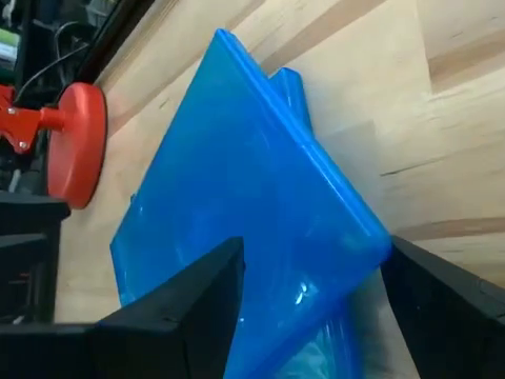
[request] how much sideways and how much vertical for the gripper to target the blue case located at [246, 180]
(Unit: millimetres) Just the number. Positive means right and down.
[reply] -25, -12
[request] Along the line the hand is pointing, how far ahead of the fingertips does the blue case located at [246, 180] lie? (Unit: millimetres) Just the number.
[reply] 32
